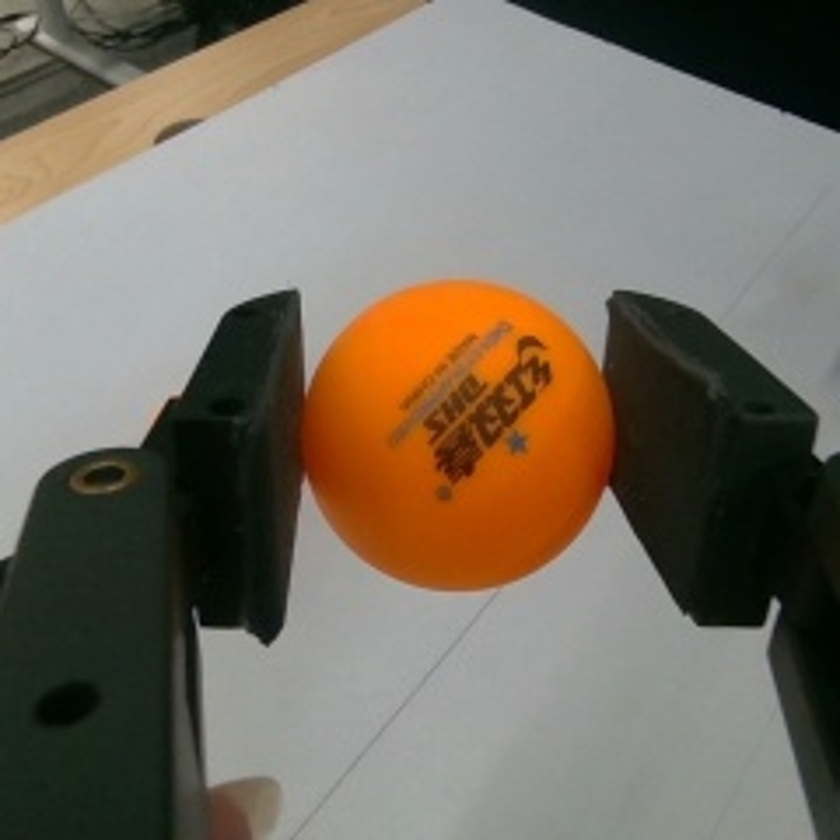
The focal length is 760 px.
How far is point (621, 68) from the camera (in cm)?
50.1
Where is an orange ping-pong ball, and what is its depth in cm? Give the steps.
Location: (460, 404)
Edge pixels: (456, 281), (456, 589)
Span in the image = 589 - 281 = 308 px
Physical span ~ 4.4 cm
Depth = focal length * physical span / span in the image = 760 * 4.4 / 308 = 10.9 cm
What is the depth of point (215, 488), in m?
0.083
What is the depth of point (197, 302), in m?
0.346
